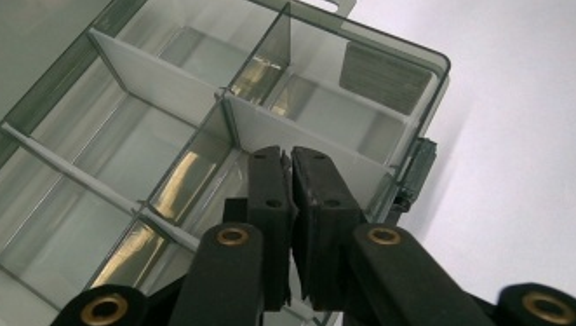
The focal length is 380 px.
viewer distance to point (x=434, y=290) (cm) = 5.9
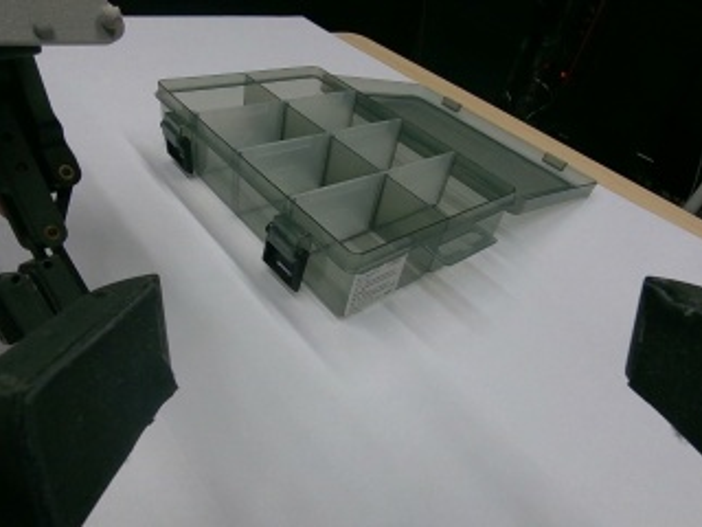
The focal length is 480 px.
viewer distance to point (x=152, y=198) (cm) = 27.6
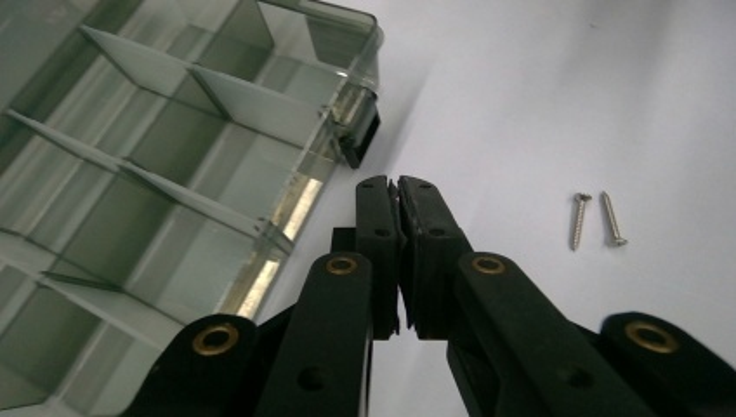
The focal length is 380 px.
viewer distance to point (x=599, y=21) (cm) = 19.7
